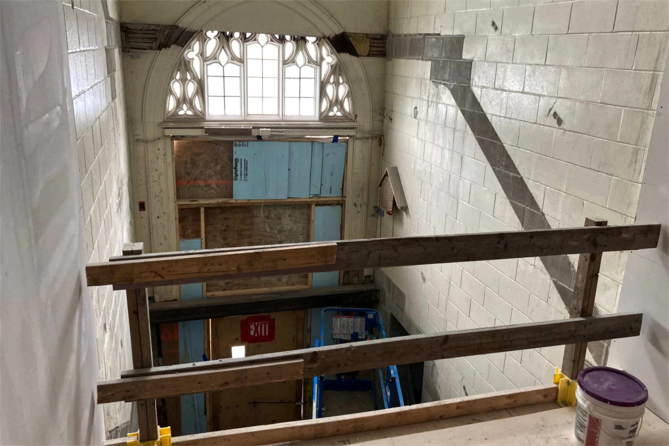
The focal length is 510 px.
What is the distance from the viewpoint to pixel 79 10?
2.36 meters

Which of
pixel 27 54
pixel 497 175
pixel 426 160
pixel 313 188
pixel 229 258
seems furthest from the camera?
pixel 313 188

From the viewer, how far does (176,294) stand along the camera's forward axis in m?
6.41

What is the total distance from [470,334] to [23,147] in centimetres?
179

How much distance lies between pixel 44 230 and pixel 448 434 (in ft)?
5.81

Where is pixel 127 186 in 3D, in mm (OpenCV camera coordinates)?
(-2109, -377, 5203)

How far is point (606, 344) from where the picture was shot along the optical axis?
3.12 metres

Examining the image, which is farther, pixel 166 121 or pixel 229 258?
pixel 166 121

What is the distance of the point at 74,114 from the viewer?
2035 mm

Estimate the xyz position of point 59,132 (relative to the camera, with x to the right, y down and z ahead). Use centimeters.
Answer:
(-89, -29, 165)

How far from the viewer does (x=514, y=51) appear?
379cm

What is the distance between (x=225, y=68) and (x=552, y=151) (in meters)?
4.00

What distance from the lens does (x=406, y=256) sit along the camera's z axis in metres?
2.03

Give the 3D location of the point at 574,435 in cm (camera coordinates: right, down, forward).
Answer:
(104, 92, 221)

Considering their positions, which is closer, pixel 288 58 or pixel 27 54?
pixel 27 54

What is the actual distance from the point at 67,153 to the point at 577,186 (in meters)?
2.88

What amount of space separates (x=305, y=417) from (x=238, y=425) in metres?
1.12

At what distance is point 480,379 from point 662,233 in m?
2.51

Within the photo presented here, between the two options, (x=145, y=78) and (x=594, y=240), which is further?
(x=145, y=78)

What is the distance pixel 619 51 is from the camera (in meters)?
2.91

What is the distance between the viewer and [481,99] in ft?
13.9

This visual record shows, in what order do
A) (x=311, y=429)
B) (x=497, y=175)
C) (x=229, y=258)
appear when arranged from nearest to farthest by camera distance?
(x=229, y=258), (x=311, y=429), (x=497, y=175)

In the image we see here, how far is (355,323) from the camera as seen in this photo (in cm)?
642
